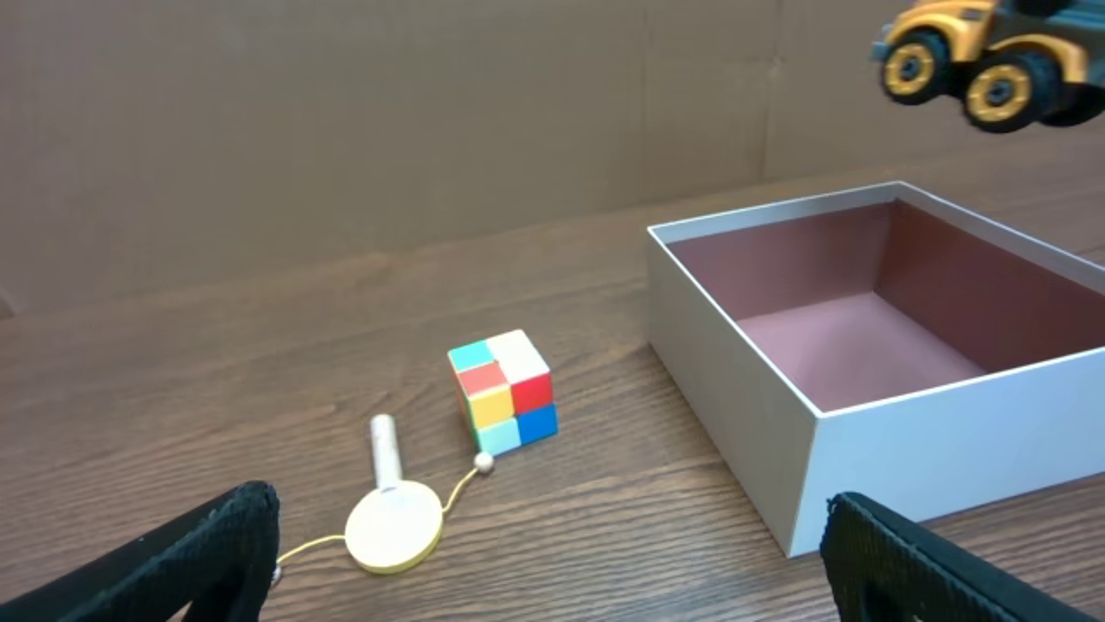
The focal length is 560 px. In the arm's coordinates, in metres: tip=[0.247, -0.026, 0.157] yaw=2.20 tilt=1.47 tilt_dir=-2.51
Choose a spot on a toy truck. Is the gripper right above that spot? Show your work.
Toy truck: pixel (1007, 54)
Going straight down, the gripper lands: below the picture
Offset right in the picture ≈ 0.191 m
Offset up in the picture ≈ 0.188 m
Picture right, in the arm's axes = (cos(yaw), sin(yaw)) = (cos(2.20), sin(2.20)) = (-0.589, 0.808)
Picture up, in the arm's axes = (-sin(yaw), cos(yaw)) = (-0.808, -0.589)
Move = offset right × picture right + offset up × picture up = 0.191 × (-0.589, 0.808) + 0.188 × (-0.808, -0.589) = (-0.264, 0.044) m
Goal = tip + move = (0.247, -0.026) + (-0.264, 0.044) = (-0.017, 0.018) m
Length of the move = √((-0.264)² + 0.044²) = 0.268 m
Lined up (within 0.02 m)? 0.268 ≥ 0.02, so no
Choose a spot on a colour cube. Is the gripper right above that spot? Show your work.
Colour cube: pixel (501, 370)
Going straight down, the gripper lands: below the picture
Offset right in the picture ≈ -0.041 m
Offset up in the picture ≈ 0.194 m
Picture right, in the arm's axes = (cos(yaw), sin(yaw)) = (cos(2.20), sin(2.20)) = (-0.589, 0.808)
Picture up, in the arm's axes = (-sin(yaw), cos(yaw)) = (-0.808, -0.589)
Move = offset right × picture right + offset up × picture up = -0.041 × (-0.589, 0.808) + 0.194 × (-0.808, -0.589) = (-0.133, -0.147) m
Goal = tip + move = (0.247, -0.026) + (-0.133, -0.147) = (0.114, -0.173) m
Length of the move = √((-0.133)² + (-0.147)²) = 0.198 m
Lined up (within 0.02 m)? 0.198 ≥ 0.02, so no
